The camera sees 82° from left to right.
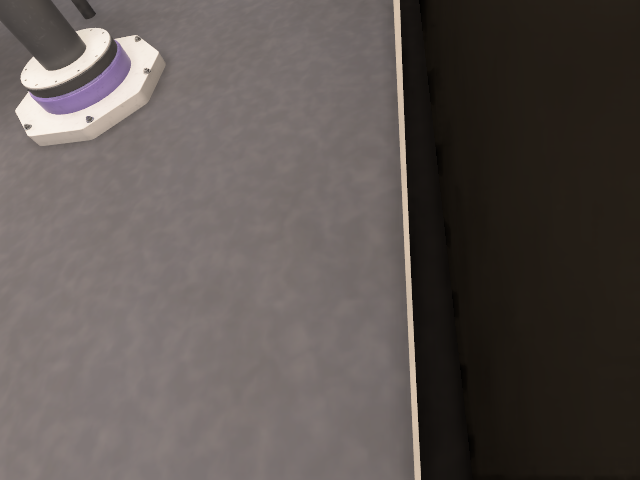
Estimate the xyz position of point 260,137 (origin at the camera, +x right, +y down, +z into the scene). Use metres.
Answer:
(-0.161, -0.278, 0.994)

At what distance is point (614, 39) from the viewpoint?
0.451 feet

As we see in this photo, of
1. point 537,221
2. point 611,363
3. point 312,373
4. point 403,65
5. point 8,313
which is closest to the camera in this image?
point 611,363

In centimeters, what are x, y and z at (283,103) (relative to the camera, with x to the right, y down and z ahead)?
(-10.4, -39.1, 104.8)

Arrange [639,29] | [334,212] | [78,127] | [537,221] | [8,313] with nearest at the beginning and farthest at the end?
[639,29]
[537,221]
[334,212]
[8,313]
[78,127]

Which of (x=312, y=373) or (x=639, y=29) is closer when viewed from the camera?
(x=639, y=29)

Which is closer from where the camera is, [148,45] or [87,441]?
[87,441]

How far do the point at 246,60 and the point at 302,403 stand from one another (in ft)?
3.507

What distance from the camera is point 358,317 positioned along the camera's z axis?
67.6cm

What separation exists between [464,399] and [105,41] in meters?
1.420

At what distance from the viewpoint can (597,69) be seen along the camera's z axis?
150 millimetres

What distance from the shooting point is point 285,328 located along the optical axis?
696 mm

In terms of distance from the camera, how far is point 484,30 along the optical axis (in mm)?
336

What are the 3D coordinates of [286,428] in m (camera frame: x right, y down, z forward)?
(-0.055, 0.311, 0.605)

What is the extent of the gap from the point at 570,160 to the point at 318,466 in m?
0.565

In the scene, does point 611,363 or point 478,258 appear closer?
point 611,363

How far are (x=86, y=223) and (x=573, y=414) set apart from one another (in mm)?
1087

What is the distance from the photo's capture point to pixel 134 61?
127.2 centimetres

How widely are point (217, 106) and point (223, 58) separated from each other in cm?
25.2

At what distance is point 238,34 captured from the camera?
1305mm

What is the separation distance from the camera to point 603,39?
0.475 feet

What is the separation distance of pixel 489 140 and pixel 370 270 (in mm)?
417

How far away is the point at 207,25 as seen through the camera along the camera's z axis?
54.75 inches
